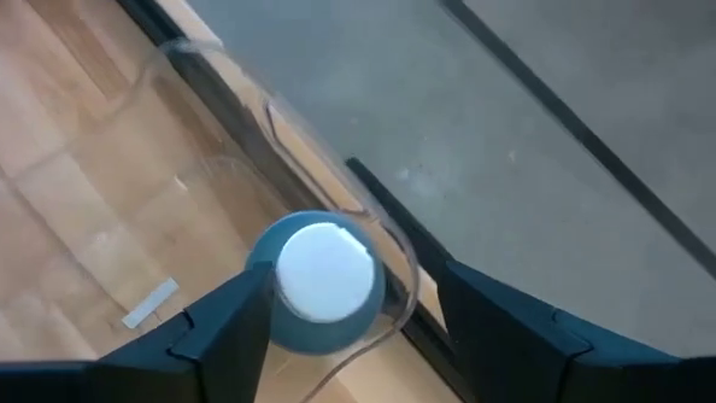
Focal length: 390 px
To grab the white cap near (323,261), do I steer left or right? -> Left.
